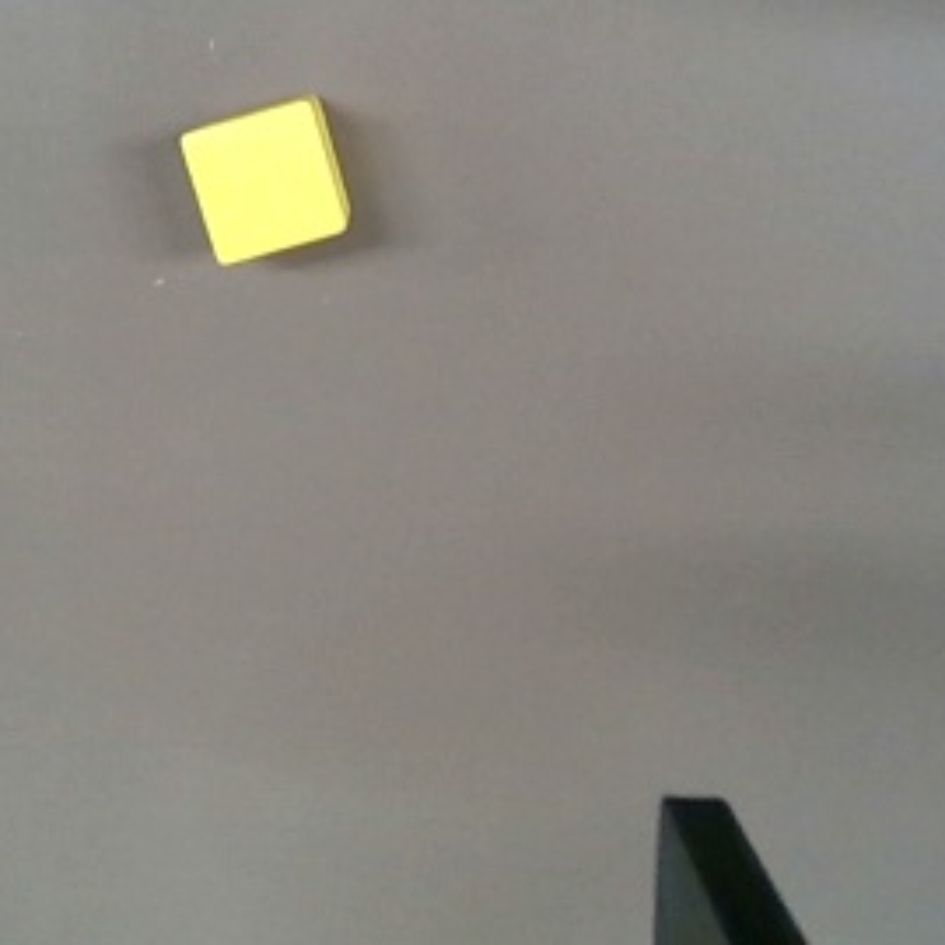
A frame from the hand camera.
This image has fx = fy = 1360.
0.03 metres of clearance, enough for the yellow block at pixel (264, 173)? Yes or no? no
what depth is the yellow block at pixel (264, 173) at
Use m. around 0.488 metres
